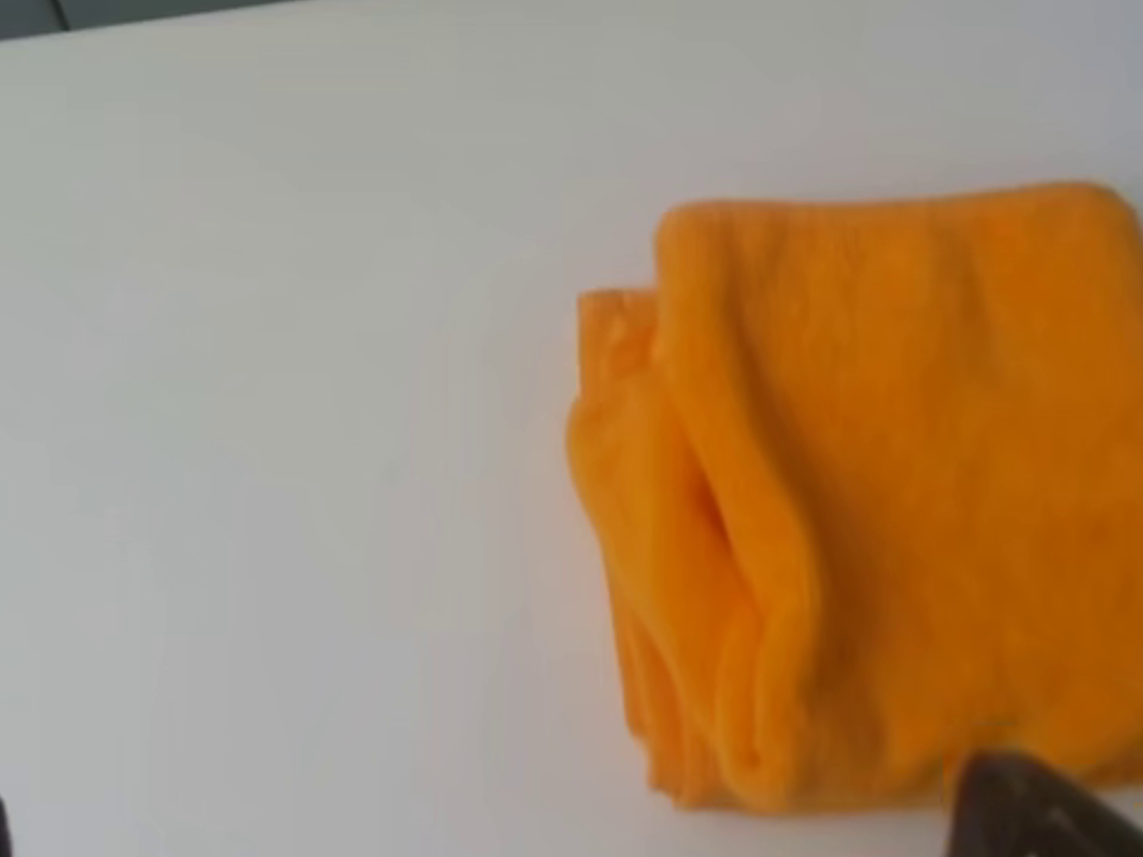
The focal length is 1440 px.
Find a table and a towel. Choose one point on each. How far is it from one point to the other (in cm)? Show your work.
Table: pixel (125, 413), depth ≈ 46.5 cm
Towel: pixel (887, 484), depth ≈ 40.2 cm
Difference in the image plane ≈ 22.4 cm
Depth difference = 46.5 − 40.2 = 6.3 cm
Total distance = √(difference in the image plane² + depth difference²) = √(22.4² + 6.3²) = 23.3 cm
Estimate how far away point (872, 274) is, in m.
0.420
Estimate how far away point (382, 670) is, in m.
0.440
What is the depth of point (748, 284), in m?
0.417
